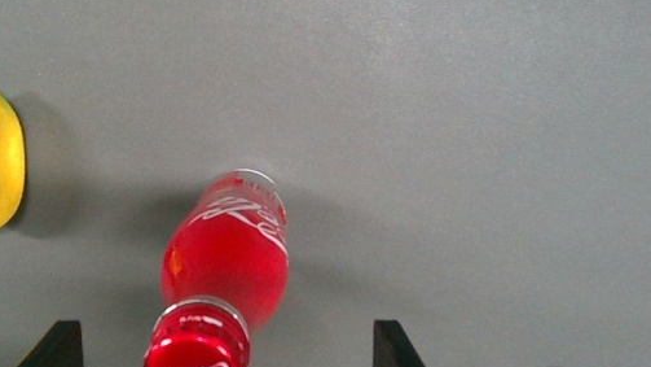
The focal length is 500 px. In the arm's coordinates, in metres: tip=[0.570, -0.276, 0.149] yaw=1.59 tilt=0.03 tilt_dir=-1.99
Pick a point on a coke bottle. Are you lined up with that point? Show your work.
Coke bottle: at (223, 276)
Going straight down, the gripper lands at: (221, 330)
Offset right in the picture ≈ 0.000 m
Offset up in the picture ≈ 0.015 m
Picture right, in the arm's axes = (cos(yaw), sin(yaw)) = (cos(1.59), sin(1.59)) = (-0.019, 1.000)
Picture up, in the arm's axes = (-sin(yaw), cos(yaw)) = (-1.000, -0.019)
Move = offset right × picture right + offset up × picture up = 0.000 × (-0.019, 1.000) + 0.015 × (-1.000, -0.019) = (-0.015, 0.000) m
Target = tip + move = (0.570, -0.276) + (-0.015, 0.000) = (0.555, -0.276) m
Length of the move = √((-0.015)² + 0.000²) = 0.015 m
Lined up (within 0.02 m)? 0.015 < 0.02, so yes
